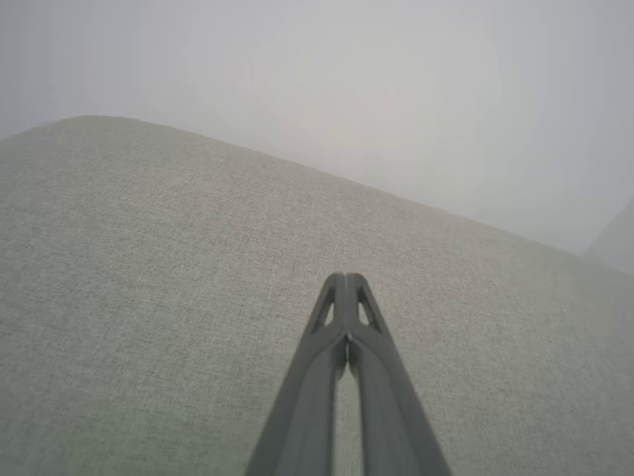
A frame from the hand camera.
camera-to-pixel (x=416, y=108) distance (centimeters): 56.4
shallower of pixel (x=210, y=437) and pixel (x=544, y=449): pixel (x=210, y=437)
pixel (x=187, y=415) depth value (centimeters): 17.3
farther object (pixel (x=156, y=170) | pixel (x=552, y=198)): pixel (x=552, y=198)
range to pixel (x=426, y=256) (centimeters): 32.8
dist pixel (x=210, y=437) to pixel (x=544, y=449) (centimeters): 21.2
